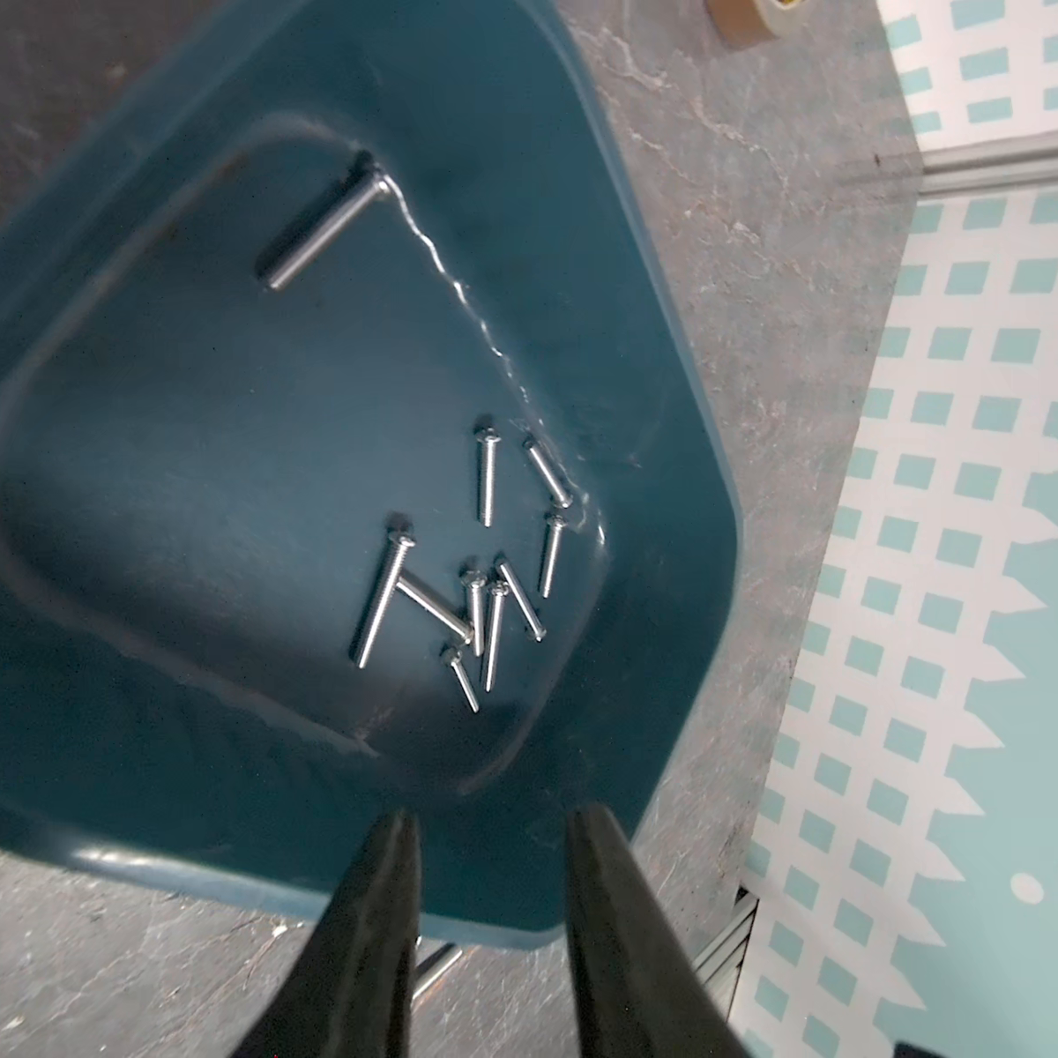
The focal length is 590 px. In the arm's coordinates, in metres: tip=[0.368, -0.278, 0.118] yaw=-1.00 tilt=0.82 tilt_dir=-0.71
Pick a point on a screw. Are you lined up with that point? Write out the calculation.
Screw: at (401, 541)
Spot straight below the gripper: (230, 645)
Error right in the image ≈ 0.055 m
Error up in the image ≈ 0.016 m
Image right, in the arm's axes = (cos(yaw), sin(yaw)) = (cos(-1.00), sin(-1.00)) = (0.540, -0.841)
Image up, in the arm's axes = (-sin(yaw), cos(yaw)) = (0.841, 0.540)
Move = error right × image right + error up × image up = 0.055 × (0.540, -0.841) + 0.016 × (0.841, 0.540) = (0.043, -0.038) m
Target = tip + move = (0.368, -0.278) + (0.043, -0.038) = (0.411, -0.316) m
Distance to move = √(0.043² + (-0.038)²) = 0.057 m
Lined up (within 0.02 m)? 0.057 ≥ 0.02, so no
